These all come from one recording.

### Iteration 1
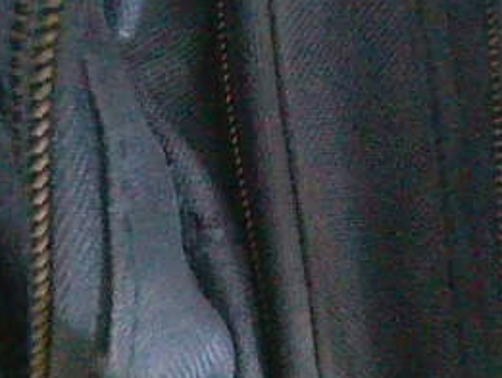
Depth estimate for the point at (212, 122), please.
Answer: 10.5cm.

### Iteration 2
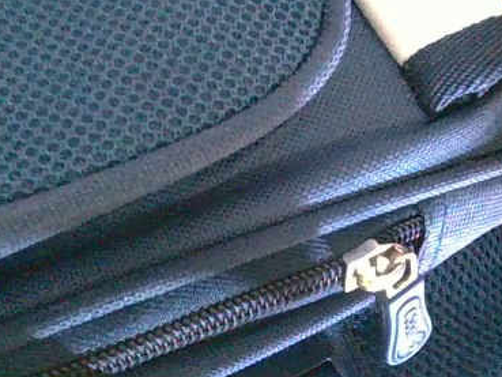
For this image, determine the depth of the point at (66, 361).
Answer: 8.7cm.

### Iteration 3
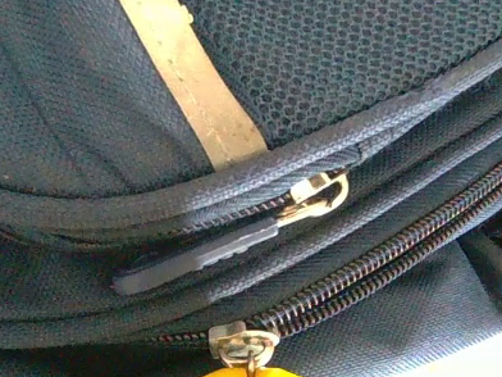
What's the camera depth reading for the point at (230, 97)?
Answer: 9.3cm.
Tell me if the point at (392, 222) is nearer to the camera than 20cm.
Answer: Yep.
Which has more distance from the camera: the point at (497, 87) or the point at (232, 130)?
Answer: The point at (497, 87).
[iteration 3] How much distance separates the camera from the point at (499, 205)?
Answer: 12.6cm.

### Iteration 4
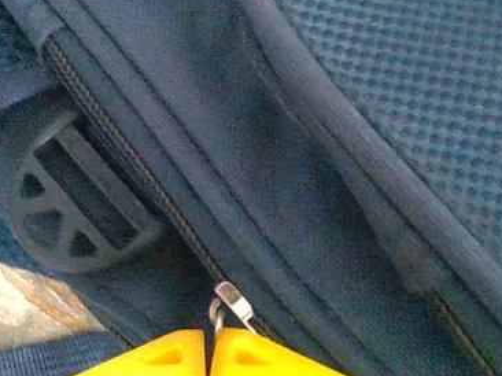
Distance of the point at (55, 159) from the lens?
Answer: 9.8cm.
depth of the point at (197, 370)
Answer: 7.5cm.
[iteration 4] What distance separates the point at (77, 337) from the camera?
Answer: 14.9cm.
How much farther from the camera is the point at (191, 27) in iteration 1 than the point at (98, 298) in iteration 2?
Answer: 2.2cm.

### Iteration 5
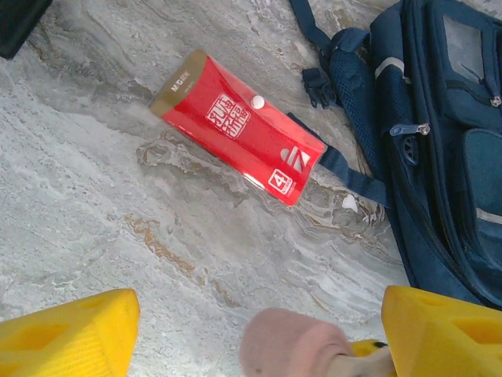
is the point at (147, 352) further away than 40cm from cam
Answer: Nope.
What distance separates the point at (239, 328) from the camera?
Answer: 27.0cm.

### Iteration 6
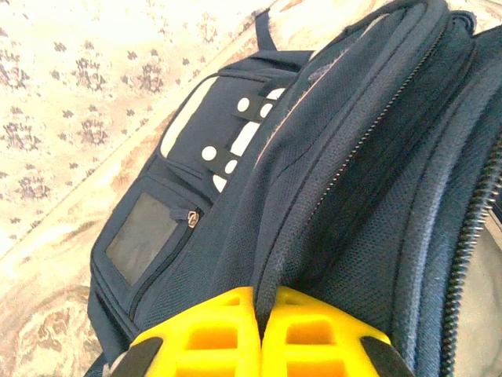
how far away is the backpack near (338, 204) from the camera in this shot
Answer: 8.5cm.
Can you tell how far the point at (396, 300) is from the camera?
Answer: 7.2cm.
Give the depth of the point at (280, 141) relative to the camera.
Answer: 9.9cm.
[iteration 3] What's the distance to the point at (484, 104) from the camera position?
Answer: 11.6cm.
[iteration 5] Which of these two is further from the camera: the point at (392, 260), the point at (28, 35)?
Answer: The point at (392, 260).
